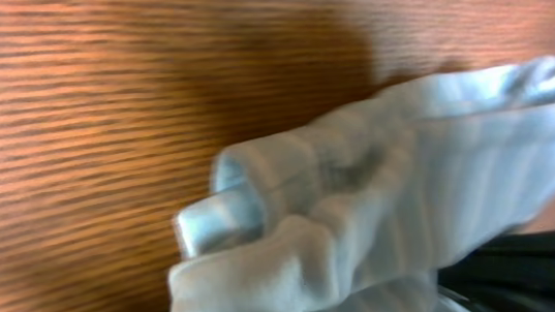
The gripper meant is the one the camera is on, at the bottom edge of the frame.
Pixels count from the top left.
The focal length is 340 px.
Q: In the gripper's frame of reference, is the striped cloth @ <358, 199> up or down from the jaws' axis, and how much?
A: 26 mm up
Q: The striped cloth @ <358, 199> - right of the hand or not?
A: yes
